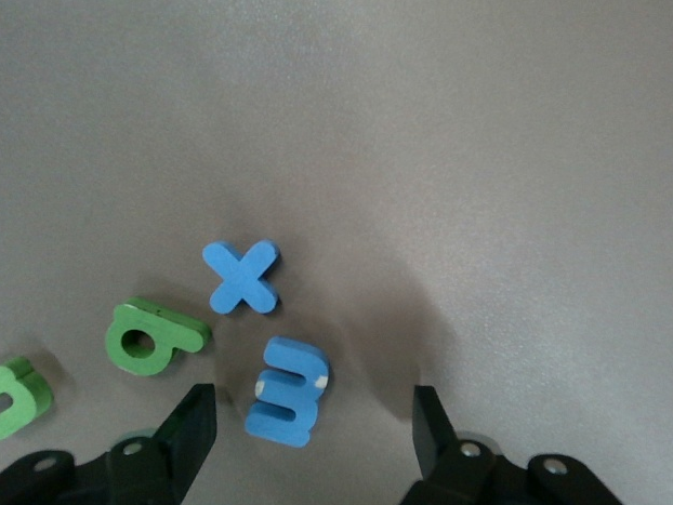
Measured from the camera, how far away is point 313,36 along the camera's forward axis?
0.133 m

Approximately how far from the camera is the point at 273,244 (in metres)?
0.141

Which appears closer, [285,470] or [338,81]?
[338,81]

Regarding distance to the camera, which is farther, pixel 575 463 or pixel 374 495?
pixel 374 495

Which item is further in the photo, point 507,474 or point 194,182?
point 194,182

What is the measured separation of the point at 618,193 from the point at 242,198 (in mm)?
126

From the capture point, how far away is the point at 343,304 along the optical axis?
0.147 meters

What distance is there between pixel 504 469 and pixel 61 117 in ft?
0.563

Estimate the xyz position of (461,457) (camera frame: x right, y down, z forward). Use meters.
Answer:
(0.032, 0.053, 0.106)

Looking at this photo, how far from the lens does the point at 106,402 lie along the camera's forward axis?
0.509ft

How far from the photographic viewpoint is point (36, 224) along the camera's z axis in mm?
145

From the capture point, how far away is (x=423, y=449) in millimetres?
134

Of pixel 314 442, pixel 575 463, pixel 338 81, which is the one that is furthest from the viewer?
pixel 314 442

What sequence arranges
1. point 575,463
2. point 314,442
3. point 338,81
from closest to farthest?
point 575,463 < point 338,81 < point 314,442

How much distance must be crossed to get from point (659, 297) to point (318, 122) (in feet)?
0.434

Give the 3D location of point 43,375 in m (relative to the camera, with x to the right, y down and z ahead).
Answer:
(-0.108, 0.046, 0.154)

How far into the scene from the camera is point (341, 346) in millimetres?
150

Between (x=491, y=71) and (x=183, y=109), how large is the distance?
0.329 feet

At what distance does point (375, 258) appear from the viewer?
14.4 centimetres

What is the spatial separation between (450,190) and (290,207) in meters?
0.054

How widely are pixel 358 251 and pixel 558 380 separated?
0.285 feet

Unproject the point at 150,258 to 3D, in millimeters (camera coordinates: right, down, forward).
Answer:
(-65, 2, 146)

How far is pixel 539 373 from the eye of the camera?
0.150 m
